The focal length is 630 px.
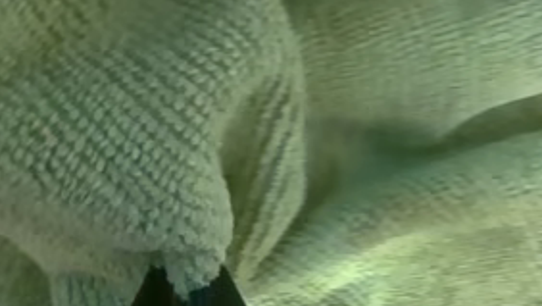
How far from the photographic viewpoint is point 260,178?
103mm

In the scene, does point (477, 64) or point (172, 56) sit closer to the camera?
point (172, 56)

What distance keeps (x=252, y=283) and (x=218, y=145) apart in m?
0.029

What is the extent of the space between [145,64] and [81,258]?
31 mm

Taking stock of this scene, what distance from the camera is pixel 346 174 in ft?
0.385

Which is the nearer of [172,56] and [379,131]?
[172,56]

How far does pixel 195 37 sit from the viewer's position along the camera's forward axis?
0.294ft

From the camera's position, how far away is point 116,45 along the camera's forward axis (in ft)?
0.289

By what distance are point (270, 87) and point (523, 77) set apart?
0.155 feet

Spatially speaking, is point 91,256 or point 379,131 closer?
point 91,256

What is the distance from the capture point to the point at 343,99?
0.364 ft

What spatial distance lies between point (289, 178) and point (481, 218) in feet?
0.124

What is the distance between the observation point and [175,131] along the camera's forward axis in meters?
0.089

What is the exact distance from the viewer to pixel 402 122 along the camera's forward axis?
0.382ft

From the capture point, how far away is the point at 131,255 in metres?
0.091

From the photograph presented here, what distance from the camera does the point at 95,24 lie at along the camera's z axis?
0.288 feet

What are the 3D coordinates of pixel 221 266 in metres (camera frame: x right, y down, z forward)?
(-0.008, 0.017, 0.095)

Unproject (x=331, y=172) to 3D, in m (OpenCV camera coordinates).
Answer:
(0.010, 0.003, 0.116)

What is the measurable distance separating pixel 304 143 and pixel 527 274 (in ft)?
0.169

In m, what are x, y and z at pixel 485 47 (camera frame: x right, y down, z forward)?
(0.036, -0.018, 0.111)
